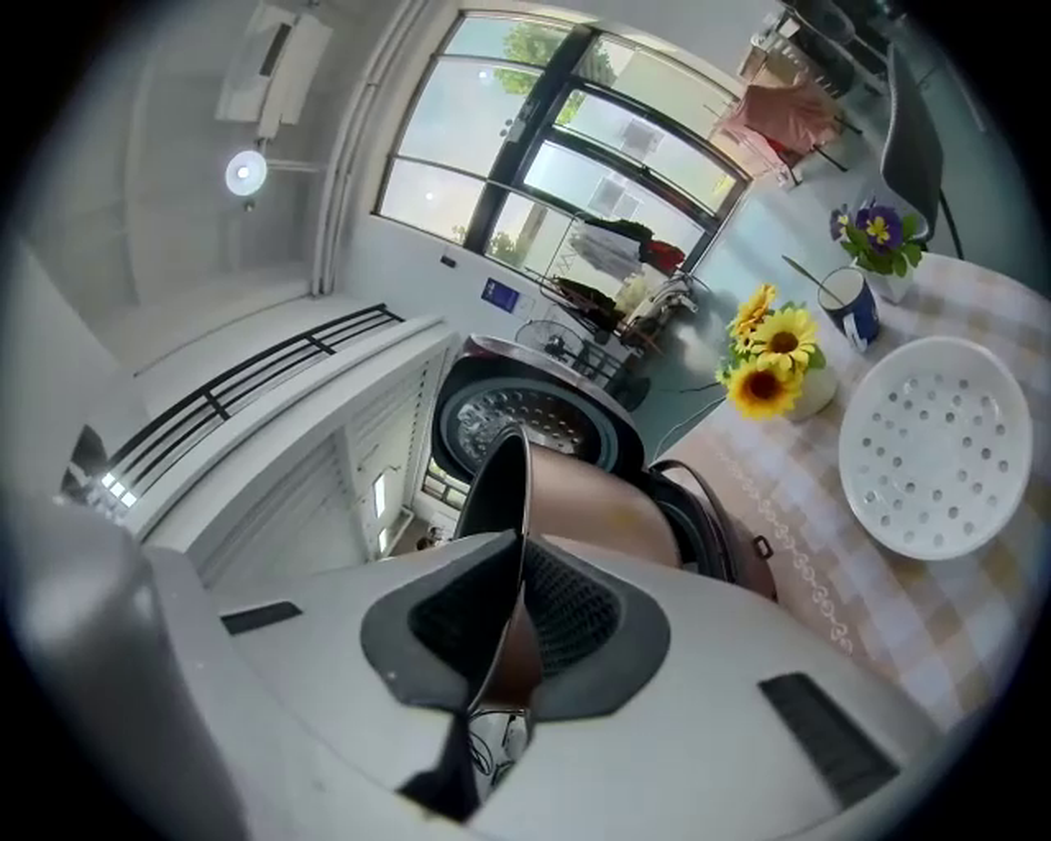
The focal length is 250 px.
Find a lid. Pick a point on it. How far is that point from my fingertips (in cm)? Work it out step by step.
Where the fingertips would meet: at (510, 533), depth ≈ 10.7 cm
Lid: at (501, 383), depth ≈ 25.1 cm
Forward = object depth − fingertip depth = 25.1 − 10.7 = 14.4 cm
Right of the fingertips ≈ -1.7 cm
Down from the fingertips ≈ -8.7 cm
Straight-line distance = √(forward² + right² + down²) = √(14.4² + (-1.7)² + (-8.7)²) = 16.9 cm
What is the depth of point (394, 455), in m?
4.140
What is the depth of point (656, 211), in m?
2.151
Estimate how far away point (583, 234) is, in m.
2.142
